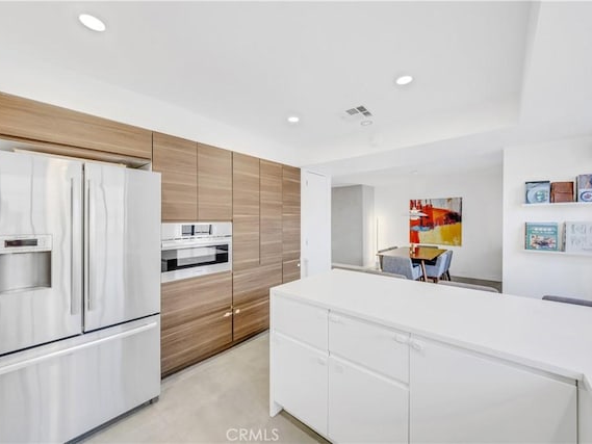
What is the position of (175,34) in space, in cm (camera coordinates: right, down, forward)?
(-73, -113, 150)

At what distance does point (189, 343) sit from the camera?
8.01 ft

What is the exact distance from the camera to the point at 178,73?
1.89 metres

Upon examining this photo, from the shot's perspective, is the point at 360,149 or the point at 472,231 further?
the point at 472,231

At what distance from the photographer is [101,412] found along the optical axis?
1.71m

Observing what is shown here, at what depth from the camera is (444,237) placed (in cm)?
596

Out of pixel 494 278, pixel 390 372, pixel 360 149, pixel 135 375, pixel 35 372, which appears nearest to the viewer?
pixel 390 372

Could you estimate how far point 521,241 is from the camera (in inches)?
106

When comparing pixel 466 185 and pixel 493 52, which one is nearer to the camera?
pixel 493 52

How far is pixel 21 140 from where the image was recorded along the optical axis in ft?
5.45

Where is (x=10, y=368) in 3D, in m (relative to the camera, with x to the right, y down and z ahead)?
(-1.59, 0.82, 1.41)

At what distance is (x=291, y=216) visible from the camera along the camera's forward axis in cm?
363

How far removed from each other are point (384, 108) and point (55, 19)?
8.00 ft

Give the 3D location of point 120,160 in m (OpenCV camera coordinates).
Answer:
(-1.52, -0.53, 2.17)

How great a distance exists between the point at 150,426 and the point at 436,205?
6517 mm

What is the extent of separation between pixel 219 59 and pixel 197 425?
8.54 feet

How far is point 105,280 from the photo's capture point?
1.74m

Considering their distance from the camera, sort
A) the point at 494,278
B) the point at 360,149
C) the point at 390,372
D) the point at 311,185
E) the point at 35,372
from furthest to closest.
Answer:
the point at 494,278 → the point at 311,185 → the point at 360,149 → the point at 35,372 → the point at 390,372

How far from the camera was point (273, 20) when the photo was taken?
1376mm

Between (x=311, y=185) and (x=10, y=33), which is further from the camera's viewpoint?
(x=311, y=185)

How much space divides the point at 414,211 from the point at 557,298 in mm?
4569

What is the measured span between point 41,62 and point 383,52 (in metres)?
2.33

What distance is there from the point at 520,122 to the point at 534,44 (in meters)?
1.18
